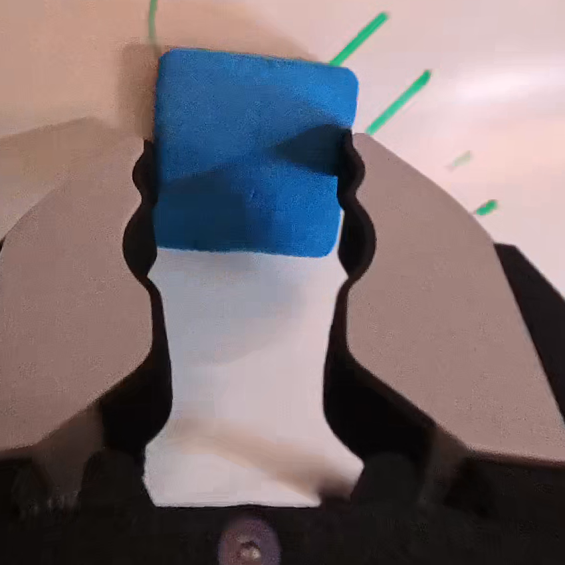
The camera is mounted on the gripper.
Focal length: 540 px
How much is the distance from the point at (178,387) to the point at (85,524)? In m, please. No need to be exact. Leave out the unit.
0.12
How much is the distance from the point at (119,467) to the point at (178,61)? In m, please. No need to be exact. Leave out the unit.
0.09
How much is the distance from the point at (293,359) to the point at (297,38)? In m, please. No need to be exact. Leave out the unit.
0.10
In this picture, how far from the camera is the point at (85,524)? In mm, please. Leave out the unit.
56
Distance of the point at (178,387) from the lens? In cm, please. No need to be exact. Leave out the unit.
18
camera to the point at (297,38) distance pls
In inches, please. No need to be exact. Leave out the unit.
5
